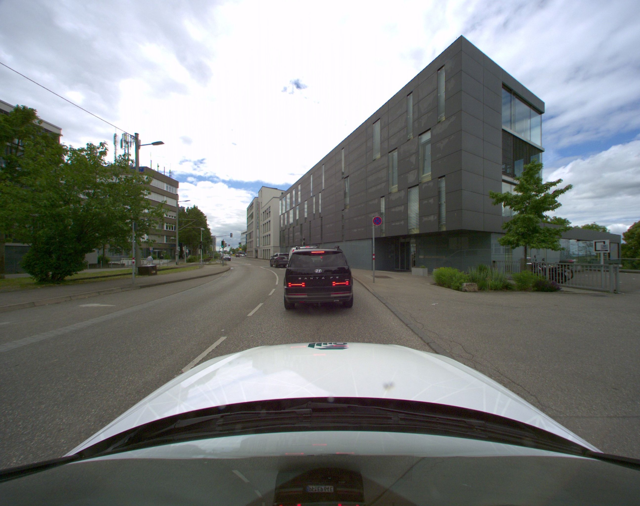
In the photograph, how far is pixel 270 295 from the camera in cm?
899

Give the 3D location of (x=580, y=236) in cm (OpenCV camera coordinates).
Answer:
(2438, -138, 2281)

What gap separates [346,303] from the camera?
6552 millimetres

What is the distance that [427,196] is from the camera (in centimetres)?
1503

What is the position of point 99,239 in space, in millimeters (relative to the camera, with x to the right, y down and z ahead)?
(-11068, -585, 11764)

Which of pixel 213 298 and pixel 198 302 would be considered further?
pixel 213 298

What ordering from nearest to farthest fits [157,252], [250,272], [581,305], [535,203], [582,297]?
1. [581,305]
2. [582,297]
3. [535,203]
4. [250,272]
5. [157,252]

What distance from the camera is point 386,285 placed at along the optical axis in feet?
33.8

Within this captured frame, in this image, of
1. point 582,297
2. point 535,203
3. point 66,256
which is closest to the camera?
point 582,297

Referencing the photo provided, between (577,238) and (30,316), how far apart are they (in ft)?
116

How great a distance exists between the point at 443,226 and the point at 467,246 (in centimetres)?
341

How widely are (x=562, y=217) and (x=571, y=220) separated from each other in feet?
7.65

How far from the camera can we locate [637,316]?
18.1ft

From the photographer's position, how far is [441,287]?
9.86 m

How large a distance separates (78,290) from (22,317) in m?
3.72

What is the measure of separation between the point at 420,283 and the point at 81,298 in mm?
13495

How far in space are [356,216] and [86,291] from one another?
61.7ft

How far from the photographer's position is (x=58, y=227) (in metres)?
9.56

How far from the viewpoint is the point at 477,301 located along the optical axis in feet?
23.3

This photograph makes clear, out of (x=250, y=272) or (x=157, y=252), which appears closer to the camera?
(x=250, y=272)

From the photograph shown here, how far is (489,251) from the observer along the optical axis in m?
14.9

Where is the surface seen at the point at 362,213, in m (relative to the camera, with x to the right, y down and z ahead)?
(3.45, -3.42, 21.66)

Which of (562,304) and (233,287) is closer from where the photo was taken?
(562,304)
